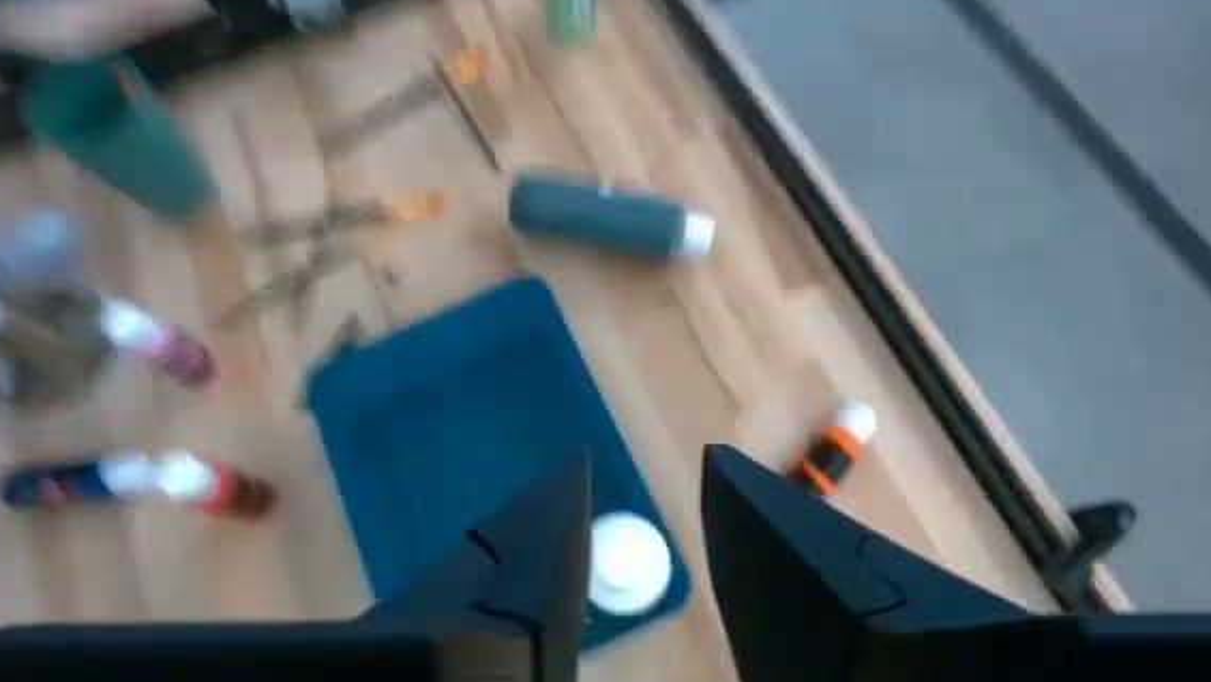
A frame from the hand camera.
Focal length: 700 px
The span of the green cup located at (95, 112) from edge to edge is 8 cm.
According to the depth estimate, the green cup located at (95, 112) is 56 cm from the camera.
